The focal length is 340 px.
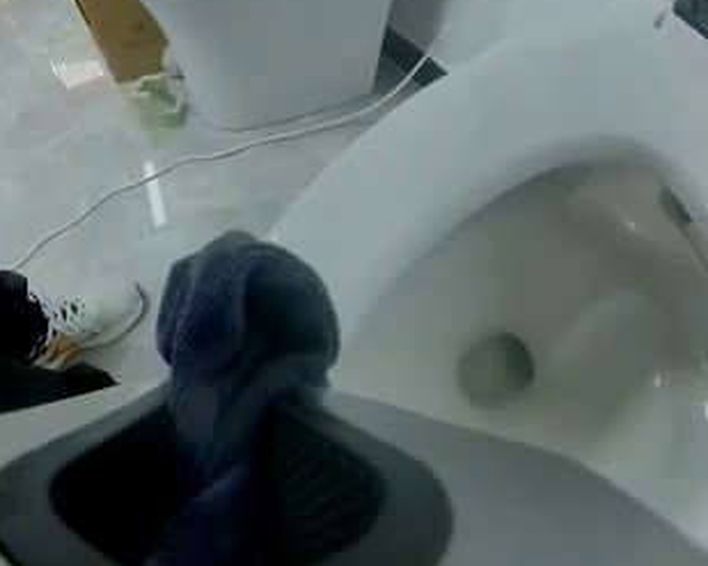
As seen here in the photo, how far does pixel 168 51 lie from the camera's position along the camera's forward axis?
29.08 inches

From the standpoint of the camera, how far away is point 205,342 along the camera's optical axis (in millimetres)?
89

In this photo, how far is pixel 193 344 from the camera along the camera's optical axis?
0.088 metres

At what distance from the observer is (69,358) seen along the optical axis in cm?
45.6

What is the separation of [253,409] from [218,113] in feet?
2.585

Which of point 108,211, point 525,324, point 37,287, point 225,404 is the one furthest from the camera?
point 108,211

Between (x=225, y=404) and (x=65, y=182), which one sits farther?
(x=65, y=182)

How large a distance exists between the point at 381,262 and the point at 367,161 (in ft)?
0.166

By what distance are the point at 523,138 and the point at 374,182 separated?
103mm

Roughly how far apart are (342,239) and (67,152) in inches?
36.75

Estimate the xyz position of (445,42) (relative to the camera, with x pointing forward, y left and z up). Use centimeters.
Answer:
(73.3, -25.5, 54.3)

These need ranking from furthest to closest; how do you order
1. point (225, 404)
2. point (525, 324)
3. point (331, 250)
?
1. point (525, 324)
2. point (331, 250)
3. point (225, 404)

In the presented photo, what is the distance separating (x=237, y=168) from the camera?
2.286ft

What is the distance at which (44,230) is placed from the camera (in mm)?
559

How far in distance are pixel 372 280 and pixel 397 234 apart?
0.025 metres

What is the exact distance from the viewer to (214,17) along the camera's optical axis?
0.456 m

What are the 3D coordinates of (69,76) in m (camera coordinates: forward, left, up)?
(0.776, 0.944, 0.714)

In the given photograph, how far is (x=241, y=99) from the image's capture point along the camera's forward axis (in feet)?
2.174

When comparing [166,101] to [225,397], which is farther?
[166,101]

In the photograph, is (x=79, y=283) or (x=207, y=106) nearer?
(x=79, y=283)

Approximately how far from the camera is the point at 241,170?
0.697 meters

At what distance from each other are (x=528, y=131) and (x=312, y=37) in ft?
1.903

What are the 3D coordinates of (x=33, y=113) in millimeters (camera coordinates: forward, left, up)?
(690, 997, 531)
